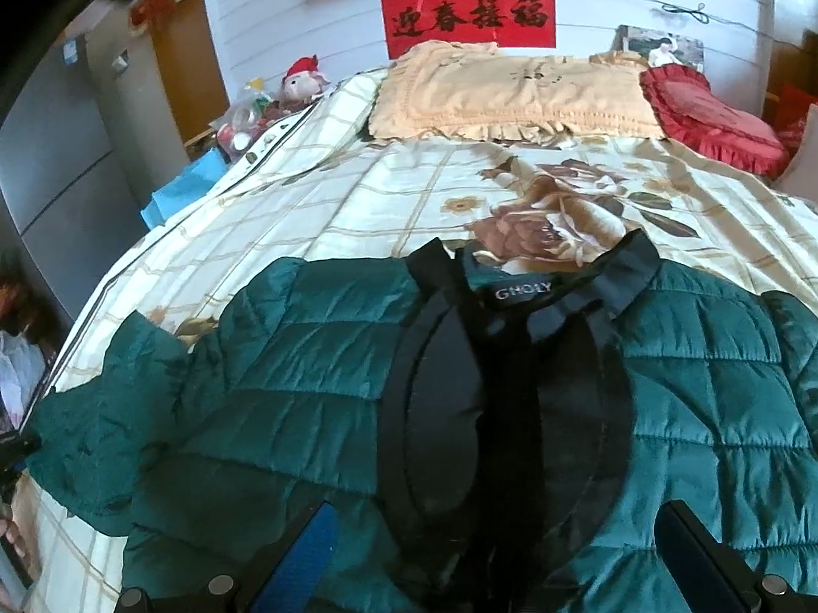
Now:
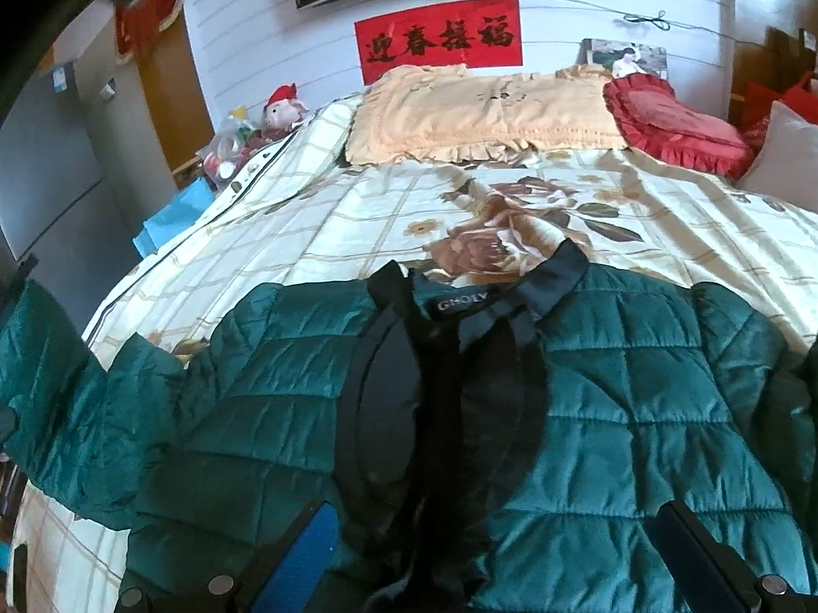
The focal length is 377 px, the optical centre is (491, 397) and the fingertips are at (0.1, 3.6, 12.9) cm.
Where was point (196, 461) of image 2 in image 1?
[201, 468]
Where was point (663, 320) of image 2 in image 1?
[744, 331]
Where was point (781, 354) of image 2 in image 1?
out of view
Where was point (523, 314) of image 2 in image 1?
[600, 312]
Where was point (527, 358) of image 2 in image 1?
[608, 364]
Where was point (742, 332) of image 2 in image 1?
out of view
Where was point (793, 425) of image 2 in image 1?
out of view
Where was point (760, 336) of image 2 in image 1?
out of view
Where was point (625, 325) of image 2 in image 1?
[707, 332]
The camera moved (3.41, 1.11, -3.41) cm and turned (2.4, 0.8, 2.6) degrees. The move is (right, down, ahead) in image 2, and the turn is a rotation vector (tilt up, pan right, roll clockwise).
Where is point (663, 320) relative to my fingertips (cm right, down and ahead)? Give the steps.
In image 1: (744, 331)
Lens distortion: too large to triangulate
Depth ≈ 22.1 cm
Right of the camera ≈ 11.1 cm
Down from the camera ≈ -4.9 cm
From the fingertips = (right, down, depth) - fingertips = (11.1, -4.9, 22.1) - (0.1, 3.6, 12.9) = (11.0, -8.5, 9.2) cm
Between the fingers? no
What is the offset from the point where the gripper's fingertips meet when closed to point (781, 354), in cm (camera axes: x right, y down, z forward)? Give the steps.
In image 1: out of view, so can't triangulate
Depth ≈ 19.9 cm
Right of the camera ≈ 19.8 cm
Down from the camera ≈ -2.9 cm
From the fingertips = (right, down, depth) - fingertips = (19.8, -2.9, 19.9) - (0.1, 3.6, 12.9) = (19.7, -6.5, 7.0) cm
Between the fingers? no
